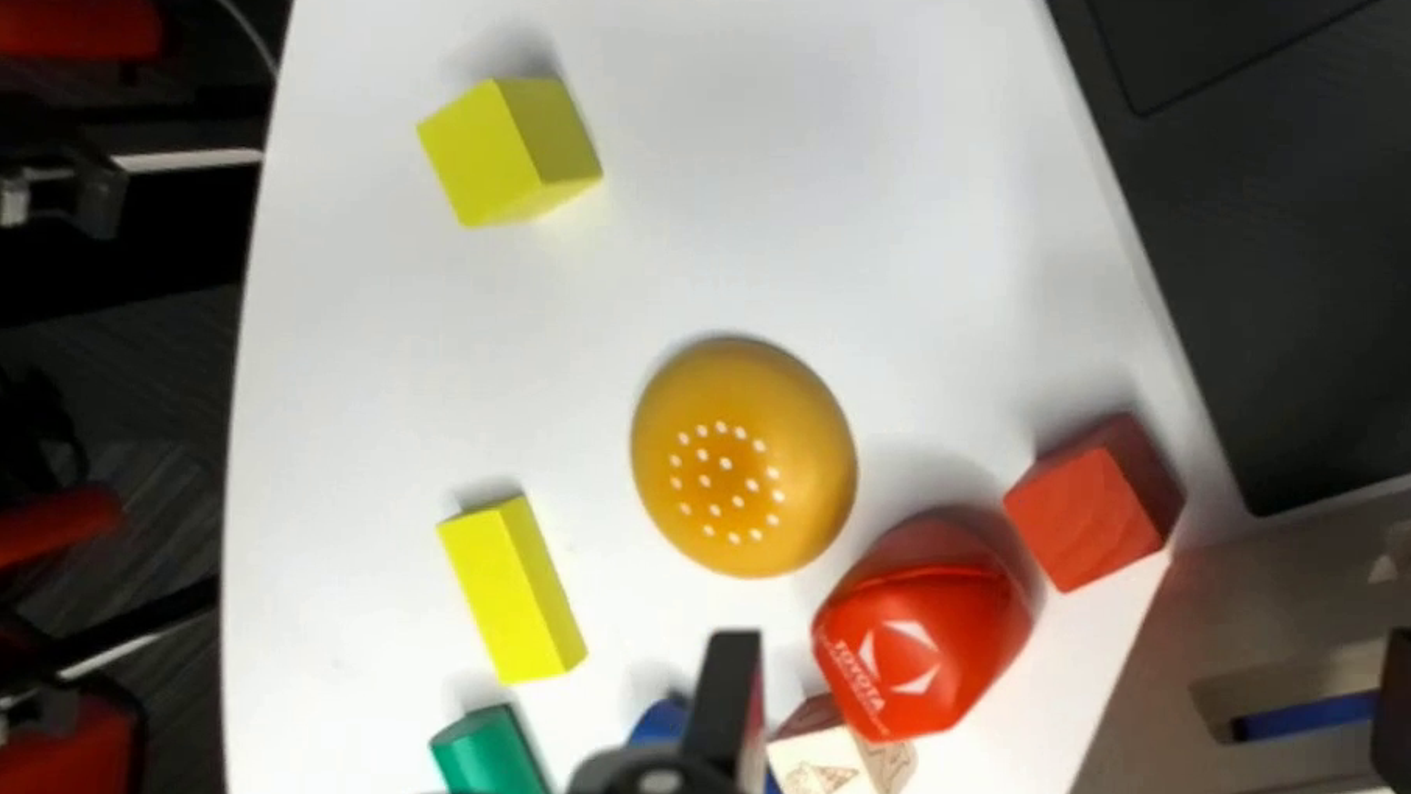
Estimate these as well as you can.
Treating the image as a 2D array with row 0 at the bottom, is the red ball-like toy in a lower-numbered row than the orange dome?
yes
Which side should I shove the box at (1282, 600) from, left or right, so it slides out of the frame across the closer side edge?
left
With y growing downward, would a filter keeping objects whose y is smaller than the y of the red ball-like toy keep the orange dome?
yes
